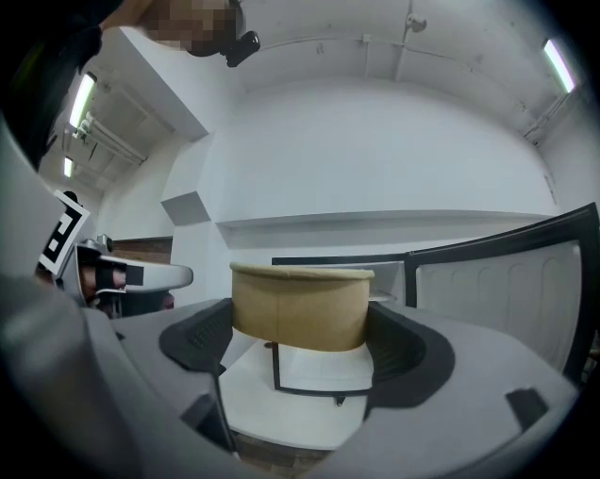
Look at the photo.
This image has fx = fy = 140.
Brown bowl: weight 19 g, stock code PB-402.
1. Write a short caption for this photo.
Gripper holding a brown paper bowl
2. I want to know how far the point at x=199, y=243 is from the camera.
0.784 m
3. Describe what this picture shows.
A fisheye wrist-camera view shows a grey gripper with dark pads holding a brown paper-like bowl in a white room, with a dark-framed panel to the right and a person with a blurred face at the top.
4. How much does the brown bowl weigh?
19 g
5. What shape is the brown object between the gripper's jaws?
It is round like a shallow bowl or tub, with a rolled rim and sides that narrow slightly toward the bottom.
